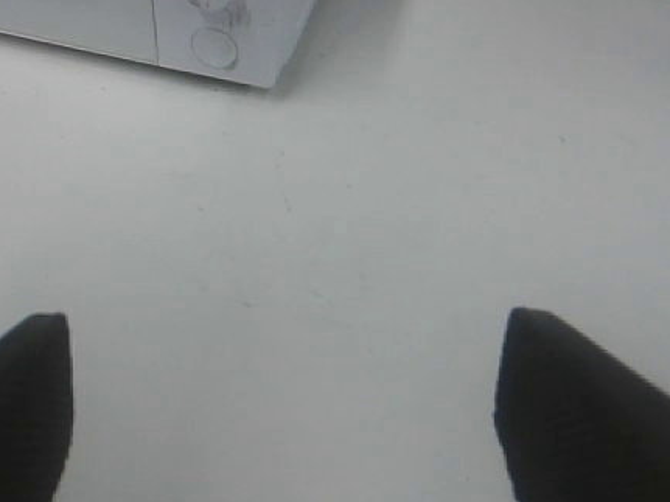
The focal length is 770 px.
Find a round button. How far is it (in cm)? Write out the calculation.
Position in the image: (213, 47)
Edge pixels: (192, 43), (237, 53)
Span in pixels = sqrt((237 - 192)^2 + (53 - 43)^2) = 46 px
Real span: about 3.5 cm
Distance from the camera = focal length * real span / span in pixels = 770 * 3.5 / 46 = 58.6 cm
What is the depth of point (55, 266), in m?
0.483
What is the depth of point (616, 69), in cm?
64.6
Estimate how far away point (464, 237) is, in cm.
51.2
